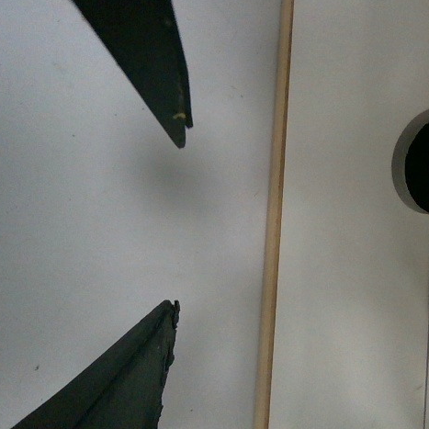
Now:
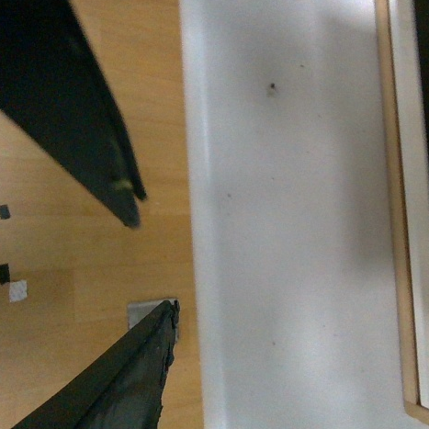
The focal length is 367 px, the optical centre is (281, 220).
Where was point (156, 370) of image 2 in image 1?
on the gripper
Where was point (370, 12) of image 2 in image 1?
out of view
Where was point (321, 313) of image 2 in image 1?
hidden
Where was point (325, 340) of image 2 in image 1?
hidden
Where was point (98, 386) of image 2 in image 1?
on the gripper
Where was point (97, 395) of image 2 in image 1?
on the gripper
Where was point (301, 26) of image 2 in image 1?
out of view
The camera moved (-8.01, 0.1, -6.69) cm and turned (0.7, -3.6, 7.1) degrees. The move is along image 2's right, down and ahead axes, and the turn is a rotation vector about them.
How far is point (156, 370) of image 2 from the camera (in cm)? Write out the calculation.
Match in image 1: it moves with the camera, so can't triangulate
Estimated depth ≈ 8.6 cm
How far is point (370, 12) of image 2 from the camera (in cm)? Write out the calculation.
Match in image 1: out of view, so can't triangulate
Estimated depth ≈ 32.2 cm
